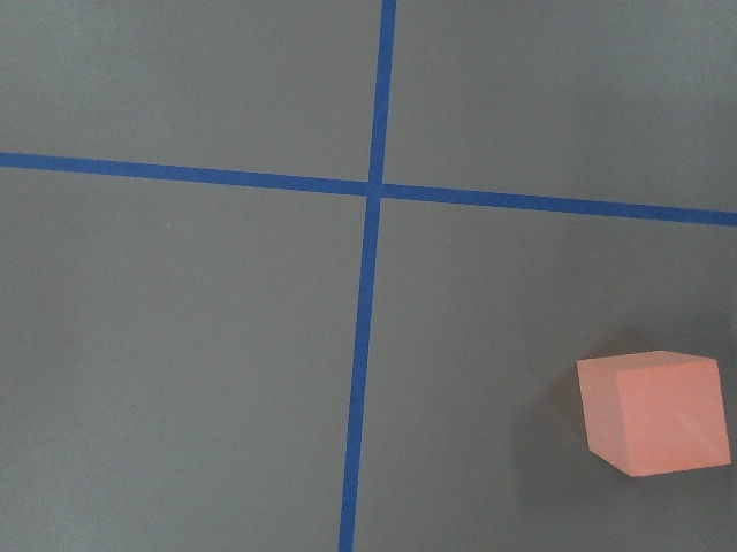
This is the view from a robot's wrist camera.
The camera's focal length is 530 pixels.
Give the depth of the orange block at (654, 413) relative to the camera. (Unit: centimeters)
30.8 centimeters

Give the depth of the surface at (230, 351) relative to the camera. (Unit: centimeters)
36.7 centimeters

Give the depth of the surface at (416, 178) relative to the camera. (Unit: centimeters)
37.2 centimeters

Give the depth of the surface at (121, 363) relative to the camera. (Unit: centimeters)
36.5 centimeters

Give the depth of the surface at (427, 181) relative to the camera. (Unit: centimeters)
37.2 centimeters

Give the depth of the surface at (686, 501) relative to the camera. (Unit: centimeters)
37.0 centimeters

